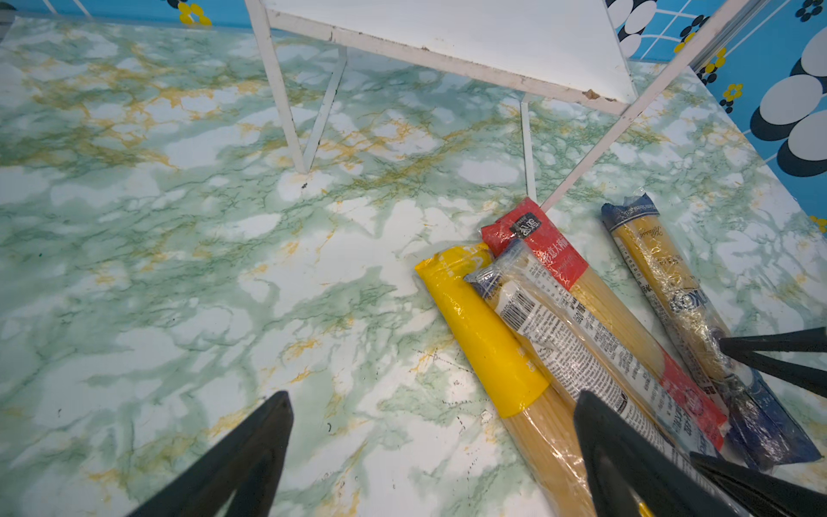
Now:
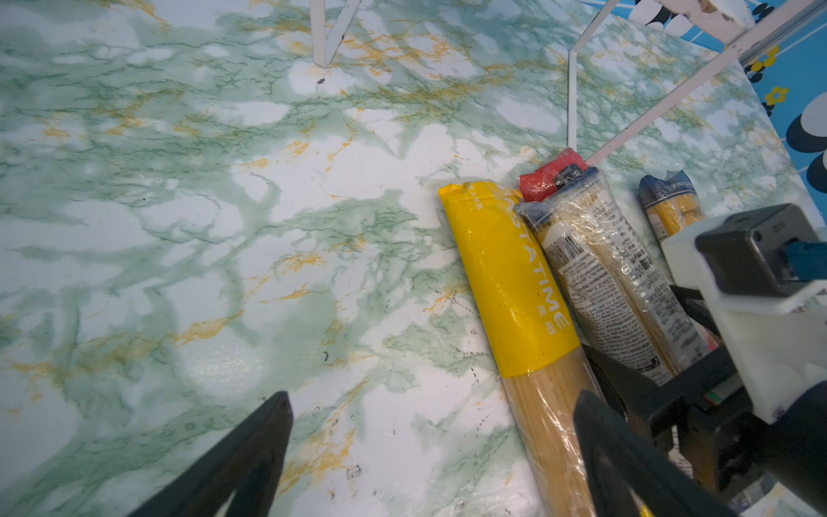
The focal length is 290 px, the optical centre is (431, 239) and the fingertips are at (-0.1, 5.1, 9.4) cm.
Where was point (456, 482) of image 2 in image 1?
out of view
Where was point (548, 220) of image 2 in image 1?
[498, 282]
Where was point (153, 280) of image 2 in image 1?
[186, 386]
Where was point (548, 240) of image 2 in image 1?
[502, 301]
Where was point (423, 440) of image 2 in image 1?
[420, 490]
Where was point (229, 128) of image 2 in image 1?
[234, 244]
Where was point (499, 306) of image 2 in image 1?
[483, 353]
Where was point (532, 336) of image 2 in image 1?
[516, 376]
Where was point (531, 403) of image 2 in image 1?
[528, 436]
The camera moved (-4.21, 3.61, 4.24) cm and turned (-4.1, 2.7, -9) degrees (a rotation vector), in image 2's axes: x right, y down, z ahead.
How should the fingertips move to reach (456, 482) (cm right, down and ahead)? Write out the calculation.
Same point in image 1: out of view, so can't triangulate
Depth by eye ≈ 19.7 cm
Right of the camera ≈ 1.7 cm
Down from the camera ≈ 15.5 cm
From the fingertips = (right, down, depth) − fingertips = (1.7, 15.5, 19.7) − (-0.1, 5.1, 9.4) = (1.8, 10.4, 10.3) cm
Would closing now pinch that exact spot? no
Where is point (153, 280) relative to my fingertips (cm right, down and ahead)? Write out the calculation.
Same point in image 1: (186, 386)
Lens distortion: small, but non-square pixels can throw off triangulation
Depth by eye ≈ 18.3 cm
Right of the camera ≈ -17.7 cm
Down from the camera ≈ 2.5 cm
From the fingertips = (right, down, depth) − fingertips = (-17.7, 2.5, 18.3) − (-0.1, 5.1, 9.4) = (-17.6, -2.6, 8.9) cm
Would closing now pinch that exact spot? no
